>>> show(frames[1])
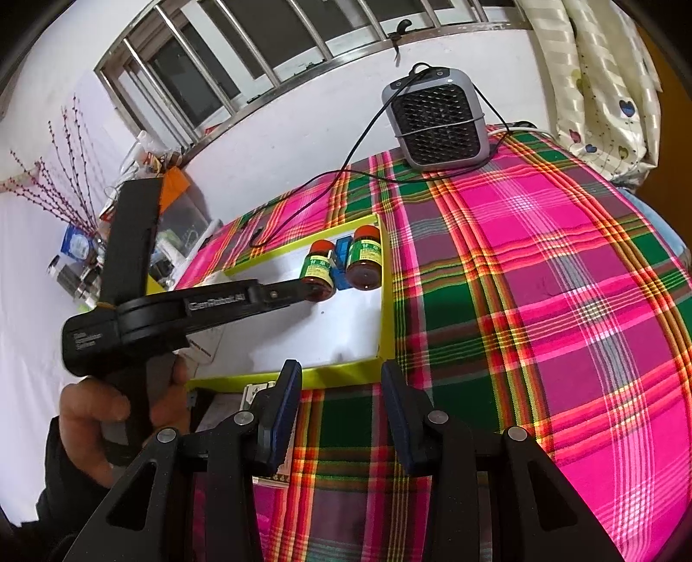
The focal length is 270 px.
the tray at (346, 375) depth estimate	6.4 in
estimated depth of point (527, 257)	6.7 in
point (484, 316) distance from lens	6.4 in
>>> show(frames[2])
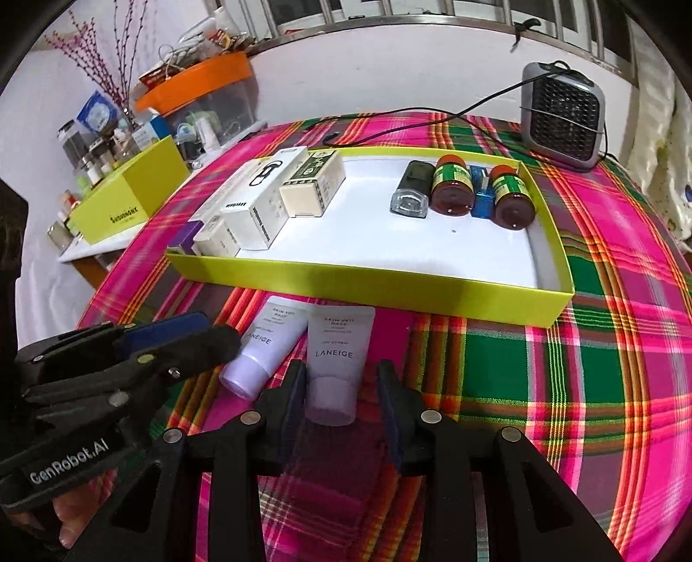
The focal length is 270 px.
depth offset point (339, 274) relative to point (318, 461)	1.1 in
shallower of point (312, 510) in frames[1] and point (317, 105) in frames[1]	point (312, 510) in frames[1]
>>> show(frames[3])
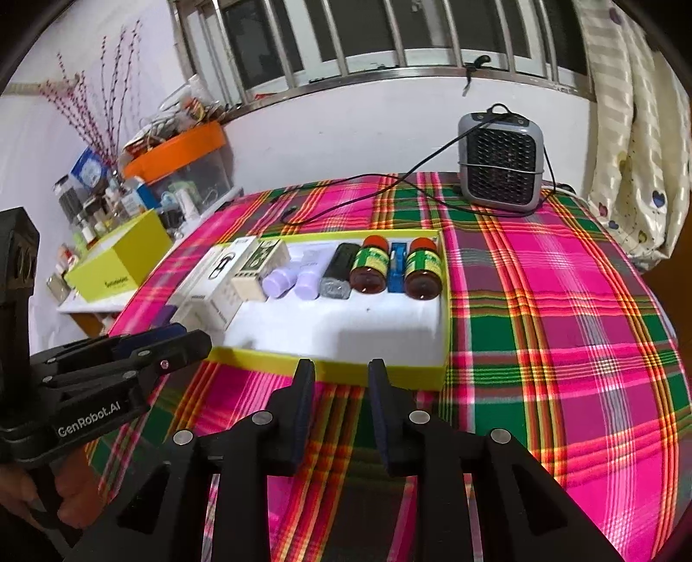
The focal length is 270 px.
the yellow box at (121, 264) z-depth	13.6 in
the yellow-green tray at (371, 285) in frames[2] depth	5.4 in
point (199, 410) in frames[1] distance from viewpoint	8.2 in
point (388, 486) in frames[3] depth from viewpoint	4.9 in
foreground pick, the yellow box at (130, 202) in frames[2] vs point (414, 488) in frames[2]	point (414, 488) in frames[2]
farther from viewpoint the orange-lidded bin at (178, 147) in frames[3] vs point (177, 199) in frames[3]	point (177, 199) in frames[3]
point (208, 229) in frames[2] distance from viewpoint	7.2 in
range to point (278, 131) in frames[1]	22.1 in
